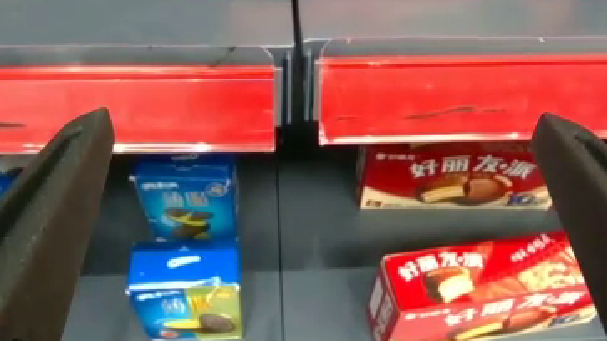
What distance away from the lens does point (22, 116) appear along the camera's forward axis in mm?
239

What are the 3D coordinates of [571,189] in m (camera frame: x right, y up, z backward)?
(0.054, -0.004, -0.112)

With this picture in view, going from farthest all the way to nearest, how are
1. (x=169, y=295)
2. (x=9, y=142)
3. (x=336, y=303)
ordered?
(x=336, y=303) > (x=169, y=295) > (x=9, y=142)

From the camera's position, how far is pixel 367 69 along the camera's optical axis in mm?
236

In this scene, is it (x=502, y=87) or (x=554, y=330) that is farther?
(x=554, y=330)

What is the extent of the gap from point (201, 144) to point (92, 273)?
0.415m

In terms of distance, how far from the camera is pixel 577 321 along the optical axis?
0.577 m

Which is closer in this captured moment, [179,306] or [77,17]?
[77,17]

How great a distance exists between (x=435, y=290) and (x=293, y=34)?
0.326 m

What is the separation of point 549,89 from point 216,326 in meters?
0.402

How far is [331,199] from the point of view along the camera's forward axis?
670 mm

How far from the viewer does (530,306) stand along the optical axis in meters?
0.524

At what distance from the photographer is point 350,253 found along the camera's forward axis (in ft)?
2.077

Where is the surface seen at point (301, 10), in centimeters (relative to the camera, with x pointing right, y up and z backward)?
(-0.1, 7.5, -25.3)

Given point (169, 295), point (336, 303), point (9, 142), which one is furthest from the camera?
point (336, 303)

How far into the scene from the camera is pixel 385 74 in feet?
0.779

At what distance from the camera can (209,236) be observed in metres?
0.609

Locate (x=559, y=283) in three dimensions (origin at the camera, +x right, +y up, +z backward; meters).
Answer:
(0.230, -0.101, -0.503)

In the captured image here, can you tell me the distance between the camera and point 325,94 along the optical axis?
0.790ft

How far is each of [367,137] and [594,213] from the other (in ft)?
0.502

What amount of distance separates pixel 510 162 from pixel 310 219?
0.235m

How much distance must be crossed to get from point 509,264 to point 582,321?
141 mm

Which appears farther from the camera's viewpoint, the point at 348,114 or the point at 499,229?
the point at 499,229
